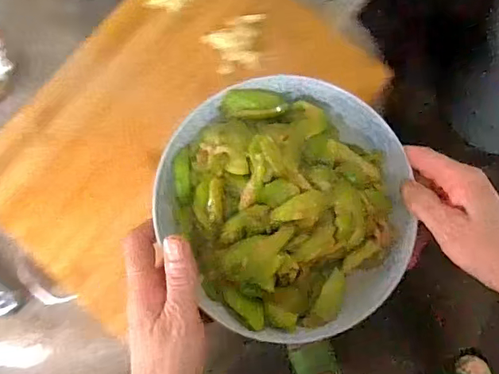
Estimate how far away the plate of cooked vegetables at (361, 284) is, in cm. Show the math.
Edge pixels: (284, 74), (284, 345)
Real size ≈ 20.0 cm
Apparent size = 345 - 74 = 271 px
Focal length ≈ 480 px
Depth = focal length · real size / apparent size = 480 · 20.0 / 271 = 35.4 cm
